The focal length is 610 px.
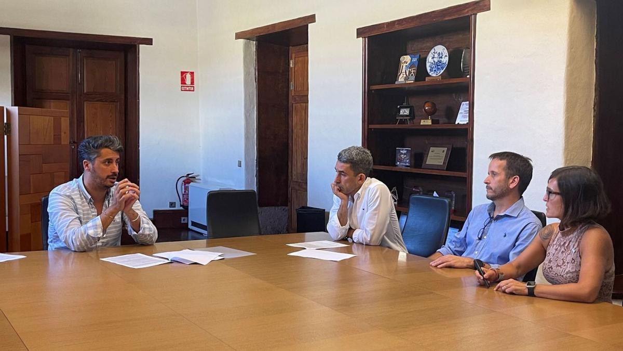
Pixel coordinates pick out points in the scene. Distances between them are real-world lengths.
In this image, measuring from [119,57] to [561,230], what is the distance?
7348 millimetres

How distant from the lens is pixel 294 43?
779 cm

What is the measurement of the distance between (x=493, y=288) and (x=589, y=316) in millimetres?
459

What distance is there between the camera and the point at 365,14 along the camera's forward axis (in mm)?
5906

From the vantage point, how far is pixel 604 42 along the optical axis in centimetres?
428

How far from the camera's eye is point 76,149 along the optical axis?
328 inches

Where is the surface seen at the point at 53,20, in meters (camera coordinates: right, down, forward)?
(-3.30, -1.98, 7.87)

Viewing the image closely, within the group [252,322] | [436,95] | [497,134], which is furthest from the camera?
[436,95]

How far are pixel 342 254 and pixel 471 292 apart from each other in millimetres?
931

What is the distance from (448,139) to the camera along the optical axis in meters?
5.55

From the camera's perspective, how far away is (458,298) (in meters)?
2.38

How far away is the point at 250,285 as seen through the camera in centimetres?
257

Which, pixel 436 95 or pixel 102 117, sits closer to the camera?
pixel 436 95

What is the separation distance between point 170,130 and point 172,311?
22.3 feet

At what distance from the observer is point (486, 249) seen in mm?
3125

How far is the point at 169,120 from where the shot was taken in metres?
8.67

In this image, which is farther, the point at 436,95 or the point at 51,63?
the point at 51,63

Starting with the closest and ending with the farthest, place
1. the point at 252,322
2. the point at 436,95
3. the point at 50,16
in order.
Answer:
the point at 252,322 < the point at 436,95 < the point at 50,16

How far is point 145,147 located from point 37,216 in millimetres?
3416

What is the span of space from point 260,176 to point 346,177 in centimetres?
426

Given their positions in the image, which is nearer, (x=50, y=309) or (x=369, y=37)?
(x=50, y=309)

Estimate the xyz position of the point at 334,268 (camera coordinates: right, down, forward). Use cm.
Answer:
(11, 44, 294)

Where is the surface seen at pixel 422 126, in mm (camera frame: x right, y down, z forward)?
(977, -435, 5414)
